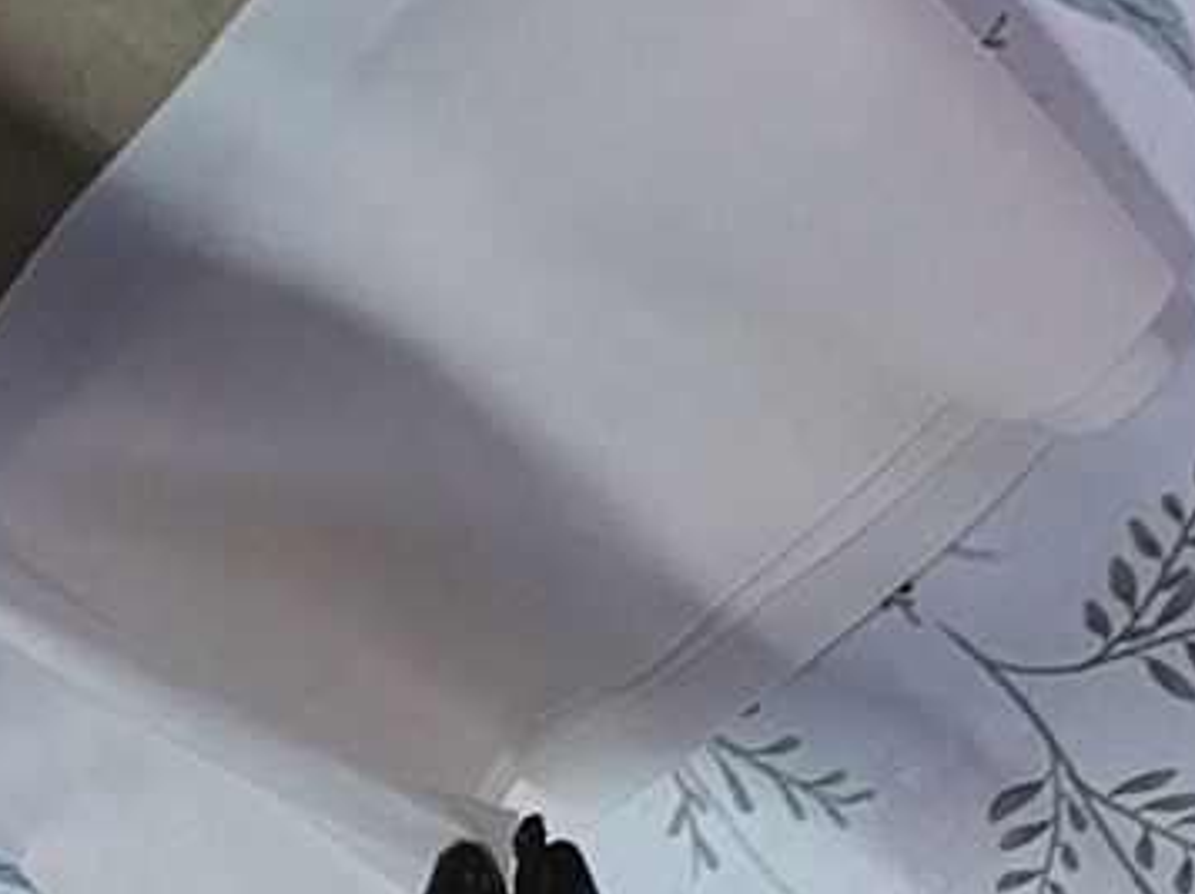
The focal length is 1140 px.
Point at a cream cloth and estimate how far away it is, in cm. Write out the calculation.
Location: (594, 276)
Edges: (146, 129), (728, 716)
Apparent size = √((728 − 146)² + (716 − 129)²) = 827 px
Physical size ≈ 8.6 cm
Depth = focal length × physical size / apparent size = 1140 × 8.6 / 827 = 11.9 cm
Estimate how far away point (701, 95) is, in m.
0.10
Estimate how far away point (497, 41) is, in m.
0.10
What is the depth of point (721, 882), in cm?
11.9
